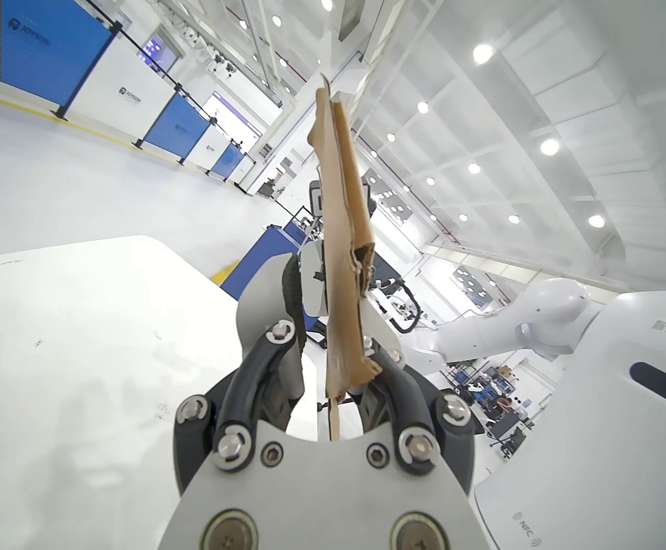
Work out how much farther the spot at column 161, row 208 lies from the camera than the spot at column 568, row 321 does. Roughly is fine.
215 cm
Work out how much farther the spot at column 461, row 264 lies from the camera than the spot at column 393, row 378 does. Roughly is fine.
594 cm
Work out how much farther the spot at column 269, row 141 lies from the camera than the spot at column 403, row 377 does. Roughly is fine.
558 cm
Need depth of the spot at column 122, row 284 from the camera. Roughly is fine.
44 cm
